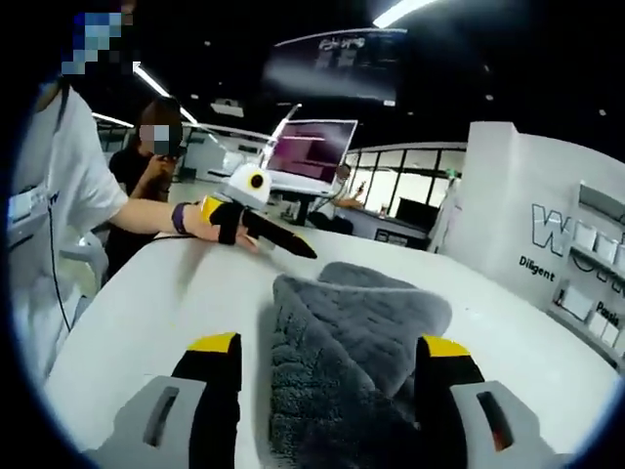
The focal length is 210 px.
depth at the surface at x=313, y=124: 66 cm
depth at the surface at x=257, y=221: 33 cm
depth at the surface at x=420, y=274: 53 cm
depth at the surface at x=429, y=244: 242 cm
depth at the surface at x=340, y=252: 53 cm
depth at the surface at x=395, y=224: 235 cm
